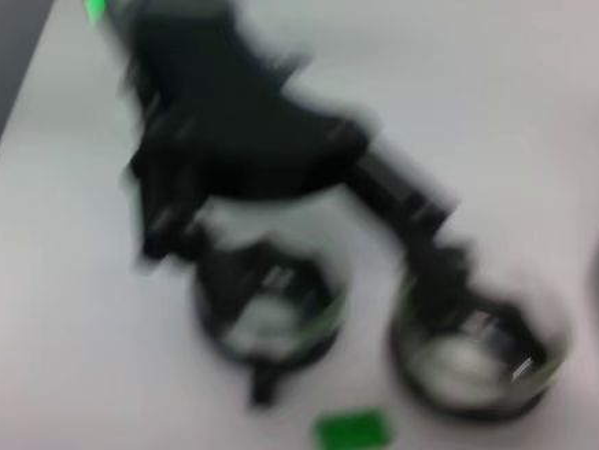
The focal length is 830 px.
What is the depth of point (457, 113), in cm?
57.8
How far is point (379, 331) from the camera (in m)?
0.429
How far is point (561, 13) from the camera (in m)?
0.686
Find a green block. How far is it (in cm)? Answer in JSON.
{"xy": [357, 430], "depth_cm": 37.9}
